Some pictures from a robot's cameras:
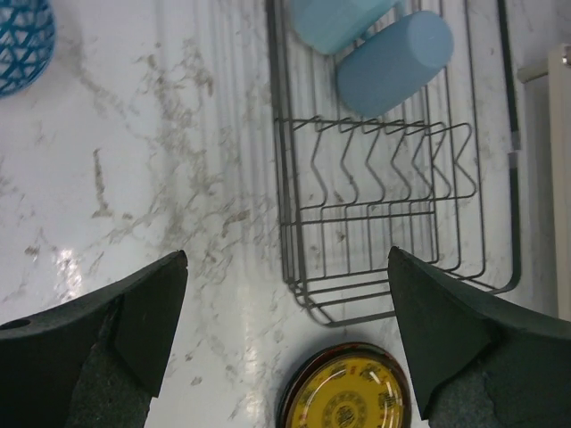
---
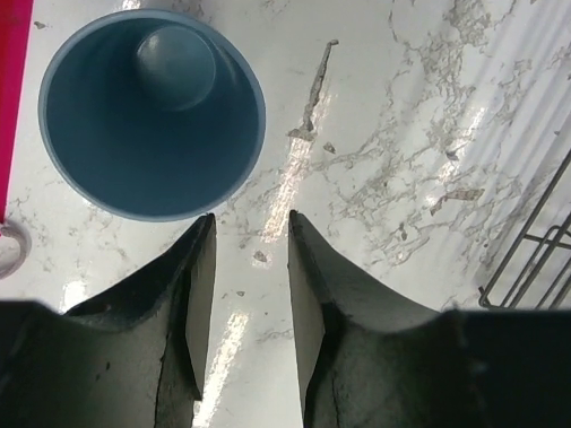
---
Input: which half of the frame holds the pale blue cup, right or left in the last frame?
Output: Left.
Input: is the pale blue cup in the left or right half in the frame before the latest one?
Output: Right.
